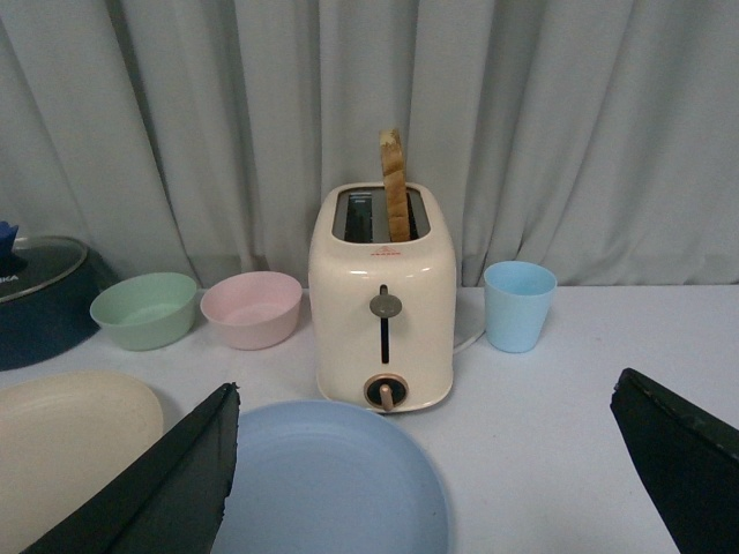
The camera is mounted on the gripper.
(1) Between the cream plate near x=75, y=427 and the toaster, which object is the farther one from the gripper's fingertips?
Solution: cream plate
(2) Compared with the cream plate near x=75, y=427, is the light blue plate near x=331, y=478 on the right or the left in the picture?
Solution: right
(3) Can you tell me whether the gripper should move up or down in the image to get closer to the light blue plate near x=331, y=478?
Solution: down
